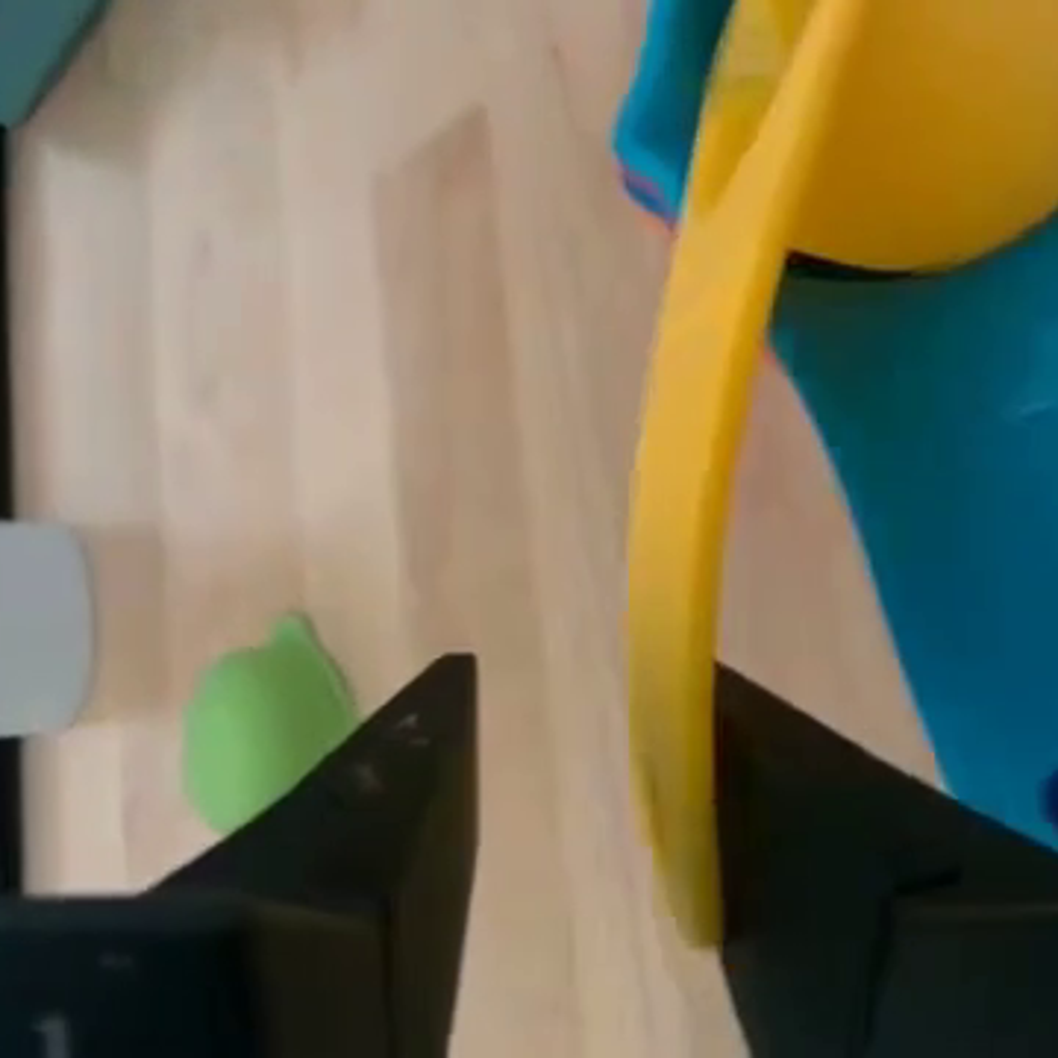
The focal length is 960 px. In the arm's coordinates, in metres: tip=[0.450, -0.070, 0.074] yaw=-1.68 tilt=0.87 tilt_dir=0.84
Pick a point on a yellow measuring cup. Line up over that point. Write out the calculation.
Yellow measuring cup: at (915, 119)
Spot straight below the gripper: (869, 684)
Gap right in the image ~ 0.041 m
Gap up in the image ~ 0.054 m
Image right, in the arm's axes = (cos(yaw), sin(yaw)) = (cos(-1.68), sin(-1.68)) = (-0.109, -0.994)
Image up, in the arm's axes = (-sin(yaw), cos(yaw)) = (0.994, -0.109)
Move = gap right * image right + gap up * image up = 0.041 * (-0.109, -0.994) + 0.054 * (0.994, -0.109) = (0.049, -0.047) m
Target = tip + move = (0.450, -0.070) + (0.049, -0.047) = (0.499, -0.117) m
Length of the move = sqrt(0.049**2 + (-0.047)**2) = 0.068 m
Lined up before moving (within 0.02 m)? 0.068 >= 0.02, so no
